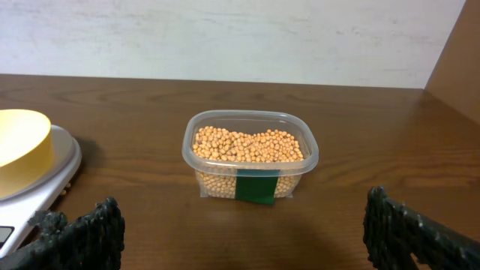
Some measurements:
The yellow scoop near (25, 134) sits thirty-two centimetres from the gripper's fingertips.
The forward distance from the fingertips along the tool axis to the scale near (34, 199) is fourteen centimetres.
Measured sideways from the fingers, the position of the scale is twenty-two centimetres to the left.
